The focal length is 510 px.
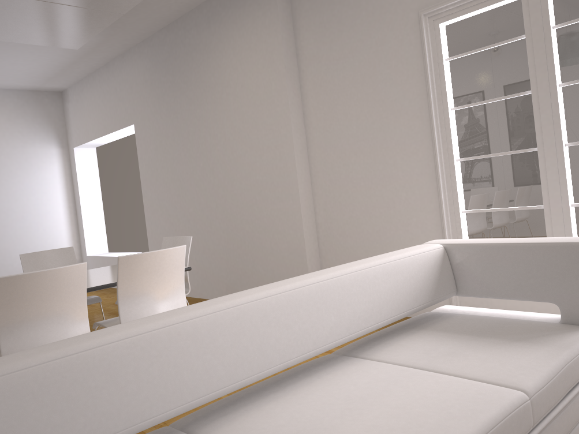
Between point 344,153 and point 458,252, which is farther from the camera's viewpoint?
point 344,153

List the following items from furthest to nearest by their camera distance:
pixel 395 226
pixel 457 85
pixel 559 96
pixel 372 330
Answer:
pixel 395 226, pixel 457 85, pixel 559 96, pixel 372 330

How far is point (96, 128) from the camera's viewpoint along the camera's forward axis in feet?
27.1

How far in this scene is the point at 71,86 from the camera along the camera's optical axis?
882 centimetres

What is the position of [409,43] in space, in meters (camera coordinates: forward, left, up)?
(4.18, -0.99, 1.43)

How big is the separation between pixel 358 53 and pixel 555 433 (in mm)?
3634

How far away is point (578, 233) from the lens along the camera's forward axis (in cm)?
347

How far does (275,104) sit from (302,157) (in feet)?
2.03

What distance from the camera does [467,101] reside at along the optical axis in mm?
3927

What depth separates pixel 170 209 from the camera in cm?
686

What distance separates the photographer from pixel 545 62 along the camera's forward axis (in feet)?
11.3

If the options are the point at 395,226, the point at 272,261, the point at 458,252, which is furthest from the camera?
the point at 272,261

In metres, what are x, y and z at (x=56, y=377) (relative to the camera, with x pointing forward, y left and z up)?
(1.24, 0.56, -0.38)

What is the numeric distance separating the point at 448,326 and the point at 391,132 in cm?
248

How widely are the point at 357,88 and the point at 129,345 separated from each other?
3726mm

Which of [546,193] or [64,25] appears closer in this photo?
[546,193]

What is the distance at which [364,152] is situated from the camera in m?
4.64

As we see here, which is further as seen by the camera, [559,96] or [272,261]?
[272,261]

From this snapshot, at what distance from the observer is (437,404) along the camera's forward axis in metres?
1.48

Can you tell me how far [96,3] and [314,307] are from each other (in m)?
4.58

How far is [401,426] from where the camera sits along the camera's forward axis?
4.49ft

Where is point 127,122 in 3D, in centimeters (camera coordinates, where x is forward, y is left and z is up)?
(749, 238, 139)

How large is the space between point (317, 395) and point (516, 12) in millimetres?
3187
